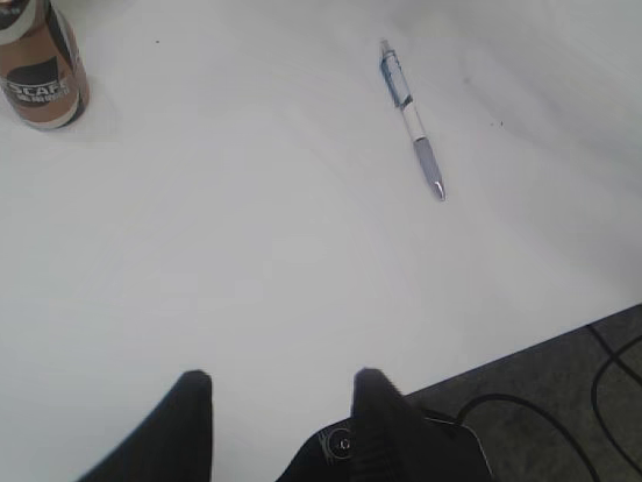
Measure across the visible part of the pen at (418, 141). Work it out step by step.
Real size ≈ 14.6 cm
Edges: (381, 42), (440, 199)
Size in the image = √((440 - 381)² + (199 - 42)²) = 168 px
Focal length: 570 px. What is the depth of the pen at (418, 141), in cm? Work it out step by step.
Depth = focal length × real size / size in the image = 570 × 14.6 / 168 = 49.5 cm
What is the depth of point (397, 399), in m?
0.103
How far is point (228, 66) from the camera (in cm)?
46.8
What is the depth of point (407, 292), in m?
0.447
